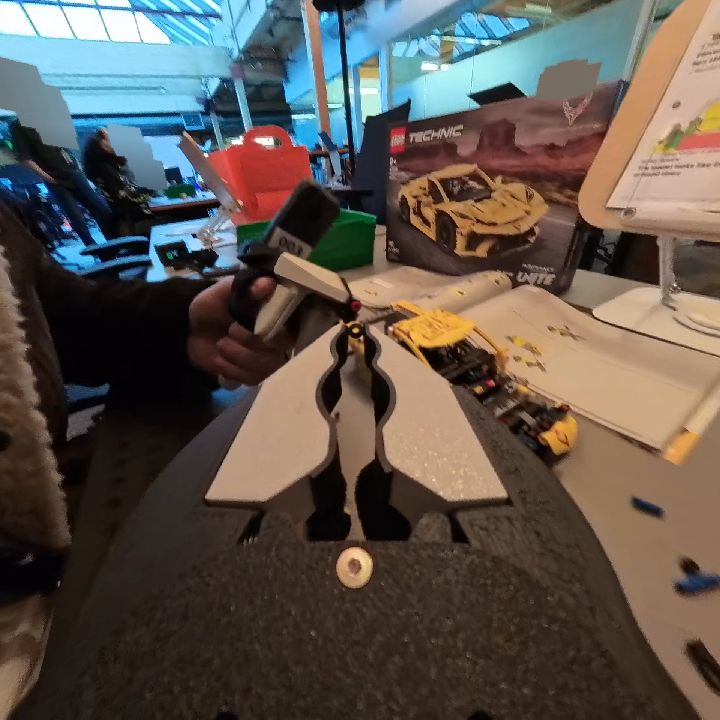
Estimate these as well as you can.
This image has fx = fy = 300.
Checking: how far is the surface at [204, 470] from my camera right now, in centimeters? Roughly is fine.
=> It's about 7 centimeters away.
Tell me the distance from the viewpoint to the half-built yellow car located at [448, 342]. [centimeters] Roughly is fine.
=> That's 27 centimeters.
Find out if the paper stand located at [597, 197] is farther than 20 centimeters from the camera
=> Yes
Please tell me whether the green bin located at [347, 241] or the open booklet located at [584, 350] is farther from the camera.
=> The green bin, by depth.
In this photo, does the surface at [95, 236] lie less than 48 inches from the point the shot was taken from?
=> No
